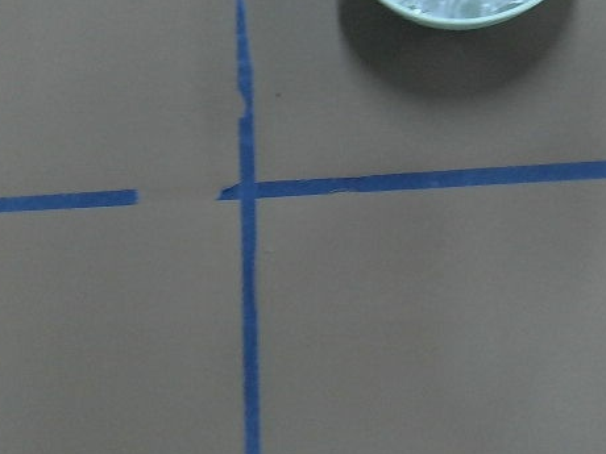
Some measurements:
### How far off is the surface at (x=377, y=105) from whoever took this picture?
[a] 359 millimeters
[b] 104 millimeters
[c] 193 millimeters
[a] 359 millimeters

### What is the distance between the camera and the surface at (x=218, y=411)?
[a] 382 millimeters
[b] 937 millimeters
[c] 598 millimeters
[a] 382 millimeters

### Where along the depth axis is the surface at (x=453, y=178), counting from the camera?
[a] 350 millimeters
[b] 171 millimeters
[a] 350 millimeters

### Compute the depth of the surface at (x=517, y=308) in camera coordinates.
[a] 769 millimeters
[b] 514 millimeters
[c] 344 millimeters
[c] 344 millimeters

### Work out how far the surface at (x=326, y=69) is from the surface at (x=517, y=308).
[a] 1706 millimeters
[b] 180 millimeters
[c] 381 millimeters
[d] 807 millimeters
[b] 180 millimeters

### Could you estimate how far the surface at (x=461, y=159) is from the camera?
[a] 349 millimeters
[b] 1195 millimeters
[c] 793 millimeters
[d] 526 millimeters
[a] 349 millimeters

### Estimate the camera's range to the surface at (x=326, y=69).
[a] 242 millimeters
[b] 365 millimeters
[b] 365 millimeters

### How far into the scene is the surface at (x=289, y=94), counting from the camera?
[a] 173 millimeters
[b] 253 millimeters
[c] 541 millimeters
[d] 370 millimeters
[d] 370 millimeters

